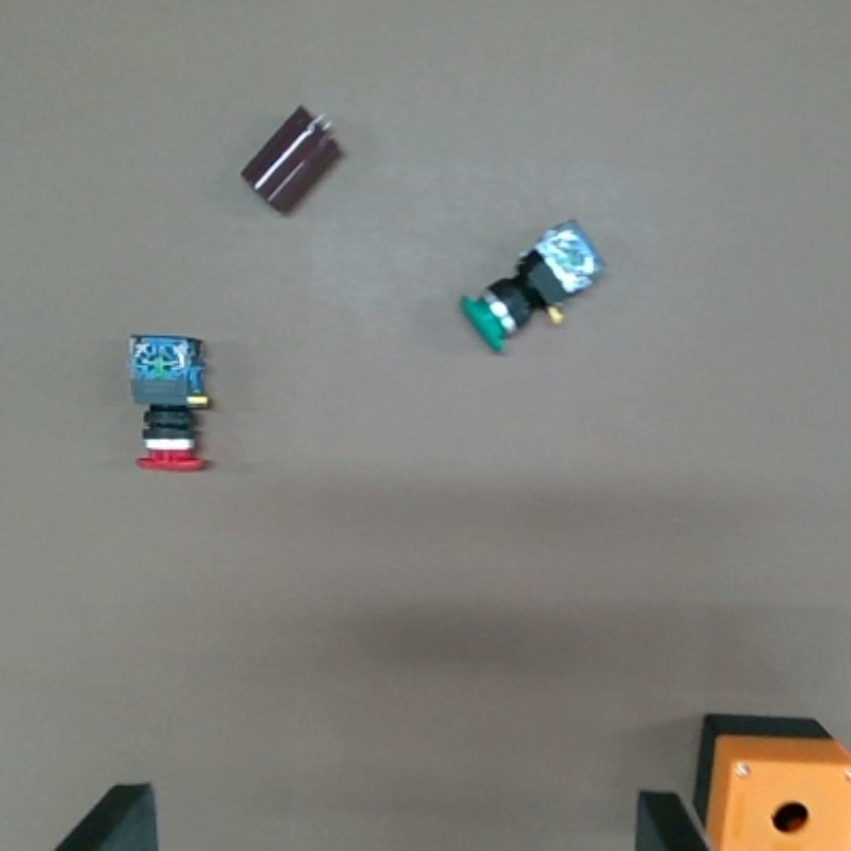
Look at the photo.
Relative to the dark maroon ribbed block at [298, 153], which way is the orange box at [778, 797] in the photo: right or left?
right

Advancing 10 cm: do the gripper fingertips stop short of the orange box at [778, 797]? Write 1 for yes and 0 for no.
1

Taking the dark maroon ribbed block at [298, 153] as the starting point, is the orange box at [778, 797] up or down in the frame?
down

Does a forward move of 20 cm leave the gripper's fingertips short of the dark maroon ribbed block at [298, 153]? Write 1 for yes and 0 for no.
1

